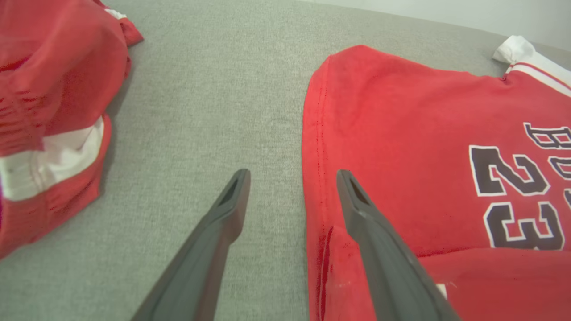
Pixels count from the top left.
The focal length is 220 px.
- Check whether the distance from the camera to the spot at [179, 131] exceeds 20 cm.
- no
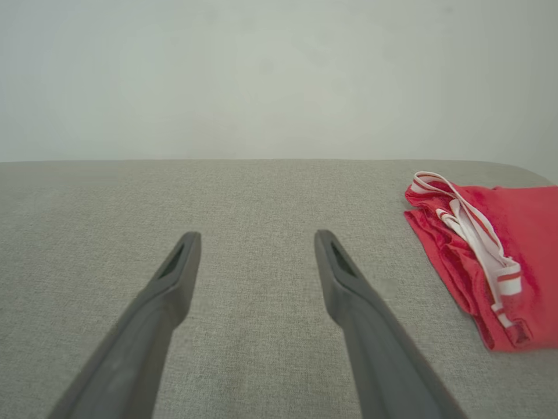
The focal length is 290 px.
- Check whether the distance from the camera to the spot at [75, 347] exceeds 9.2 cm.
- yes
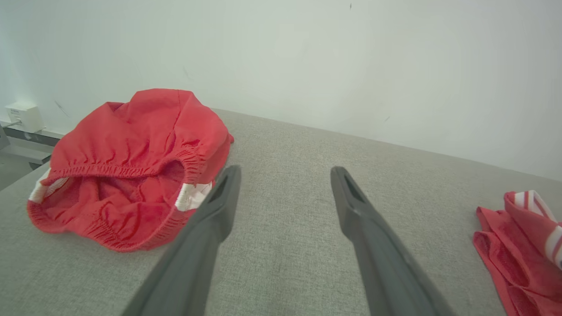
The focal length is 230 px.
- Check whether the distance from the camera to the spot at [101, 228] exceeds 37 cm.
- no
